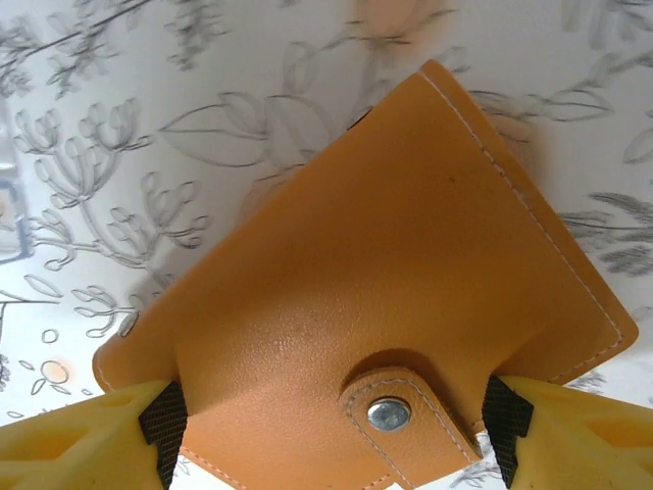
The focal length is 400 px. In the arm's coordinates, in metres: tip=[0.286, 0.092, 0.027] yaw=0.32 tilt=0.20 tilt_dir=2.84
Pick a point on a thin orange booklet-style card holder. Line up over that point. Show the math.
Thin orange booklet-style card holder: pixel (409, 271)
Going straight down, the gripper lands at: (334, 396)
Offset right in the picture ≈ 0.015 m
Offset up in the picture ≈ 0.033 m
Picture right, in the arm's axes = (cos(yaw), sin(yaw)) = (cos(0.32), sin(0.32)) = (0.949, 0.315)
Picture up, in the arm's axes = (-sin(yaw), cos(yaw)) = (-0.315, 0.949)
Move = offset right × picture right + offset up × picture up = 0.015 × (0.949, 0.315) + 0.033 × (-0.315, 0.949) = (0.004, 0.036) m
Goal = tip + move = (0.286, 0.092) + (0.004, 0.036) = (0.290, 0.128) m
Distance to move = √(0.004² + 0.036²) = 0.036 m
Lined up to begin with (within 0.02 m)? 0.036 ≥ 0.02, so no
